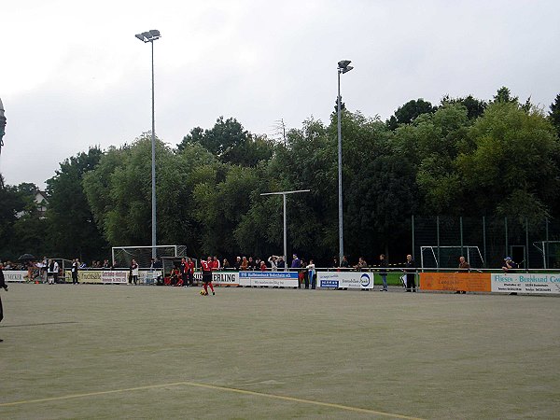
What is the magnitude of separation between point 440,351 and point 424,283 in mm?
24600

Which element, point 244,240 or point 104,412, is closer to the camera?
point 104,412

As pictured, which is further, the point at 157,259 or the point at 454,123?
the point at 454,123

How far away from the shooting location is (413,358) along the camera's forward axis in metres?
13.4

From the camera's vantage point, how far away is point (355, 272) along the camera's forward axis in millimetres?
42125

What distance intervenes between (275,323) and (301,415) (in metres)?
12.1

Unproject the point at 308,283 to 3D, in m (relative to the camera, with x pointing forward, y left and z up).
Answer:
(44.56, -1.58, -4.06)

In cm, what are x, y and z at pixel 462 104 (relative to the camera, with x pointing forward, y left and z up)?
(7438, -1687, 979)

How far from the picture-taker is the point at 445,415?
27.9 feet

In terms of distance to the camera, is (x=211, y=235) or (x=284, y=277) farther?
(x=211, y=235)

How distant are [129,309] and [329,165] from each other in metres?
39.2

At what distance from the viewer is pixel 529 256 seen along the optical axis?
47.1 meters

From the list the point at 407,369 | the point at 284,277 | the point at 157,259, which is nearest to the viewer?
the point at 407,369

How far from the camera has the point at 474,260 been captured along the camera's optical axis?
48.0m

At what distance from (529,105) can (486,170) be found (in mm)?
9380

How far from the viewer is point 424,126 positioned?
64375 mm

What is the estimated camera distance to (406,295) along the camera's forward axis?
35594mm

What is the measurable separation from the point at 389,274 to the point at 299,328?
85.6 ft

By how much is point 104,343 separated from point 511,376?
8543 millimetres

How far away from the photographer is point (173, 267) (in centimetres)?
5156

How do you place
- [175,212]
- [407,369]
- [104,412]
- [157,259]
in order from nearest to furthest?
[104,412]
[407,369]
[157,259]
[175,212]

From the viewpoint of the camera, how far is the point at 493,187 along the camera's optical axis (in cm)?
5878

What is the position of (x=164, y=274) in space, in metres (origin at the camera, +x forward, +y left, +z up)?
(52.03, 7.46, -4.20)
